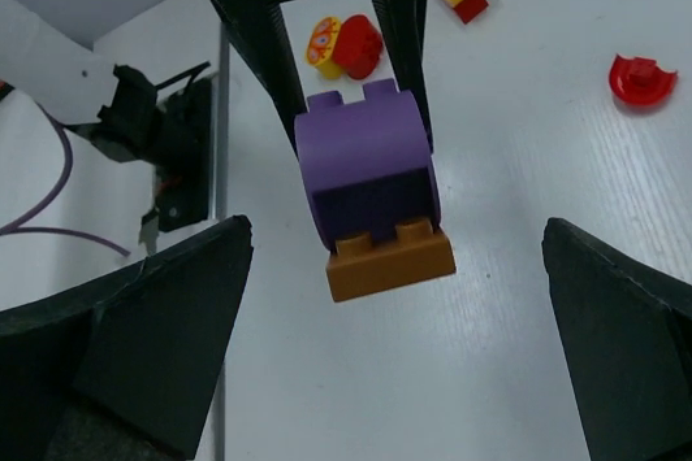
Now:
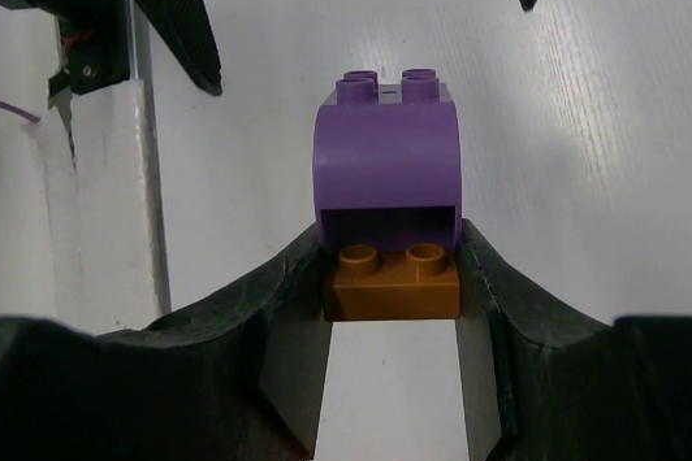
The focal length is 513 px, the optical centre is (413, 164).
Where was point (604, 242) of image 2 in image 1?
hidden
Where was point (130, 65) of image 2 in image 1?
[209, 206]
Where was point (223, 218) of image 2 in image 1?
[278, 355]
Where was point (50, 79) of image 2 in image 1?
[143, 217]
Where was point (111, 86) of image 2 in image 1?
[191, 225]
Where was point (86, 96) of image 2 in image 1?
[170, 233]
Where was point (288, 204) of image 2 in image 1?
[339, 343]
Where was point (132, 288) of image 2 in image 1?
hidden
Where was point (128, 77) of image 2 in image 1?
[206, 217]
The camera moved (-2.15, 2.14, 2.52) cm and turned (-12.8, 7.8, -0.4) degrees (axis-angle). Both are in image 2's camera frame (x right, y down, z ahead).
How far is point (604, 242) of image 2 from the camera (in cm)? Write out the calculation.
Same point in image 1: hidden, so can't triangulate
Depth by eye ≈ 35.6 cm
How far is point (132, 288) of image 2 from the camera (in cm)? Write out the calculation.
Same point in image 1: hidden, so can't triangulate
Depth by eye ≈ 46.9 cm
